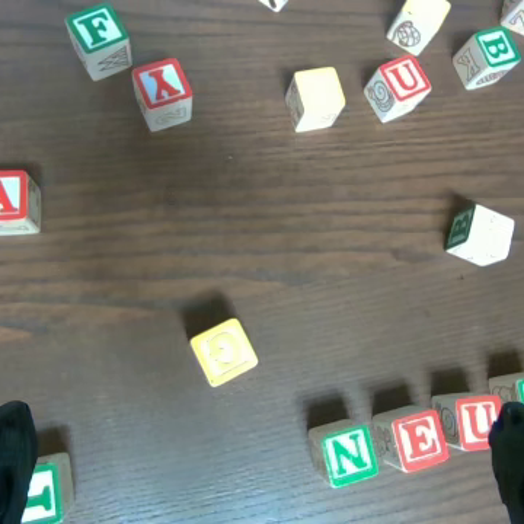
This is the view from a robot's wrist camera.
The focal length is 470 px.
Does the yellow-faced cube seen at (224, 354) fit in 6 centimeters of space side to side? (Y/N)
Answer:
Y
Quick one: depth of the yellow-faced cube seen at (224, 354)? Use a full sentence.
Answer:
The distance between the lens and the yellow-faced cube seen at (224, 354) is 270 millimeters.
